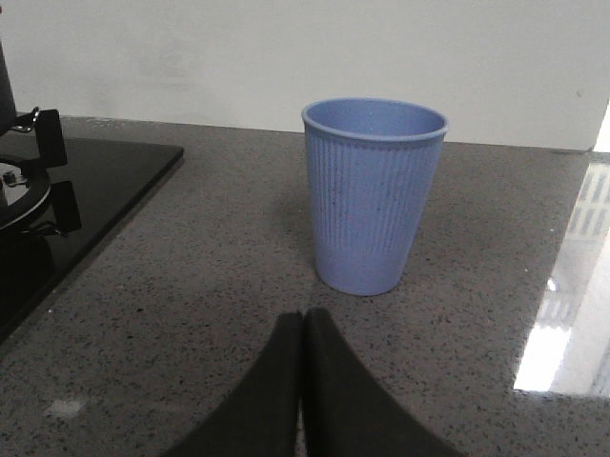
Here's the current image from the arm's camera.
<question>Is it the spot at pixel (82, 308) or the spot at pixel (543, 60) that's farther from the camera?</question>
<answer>the spot at pixel (543, 60)</answer>
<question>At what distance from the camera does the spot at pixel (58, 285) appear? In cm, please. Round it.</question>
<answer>29 cm</answer>
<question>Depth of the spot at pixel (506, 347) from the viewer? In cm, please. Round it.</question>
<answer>26 cm</answer>
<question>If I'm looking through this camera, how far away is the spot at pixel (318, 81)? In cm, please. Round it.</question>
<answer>55 cm</answer>
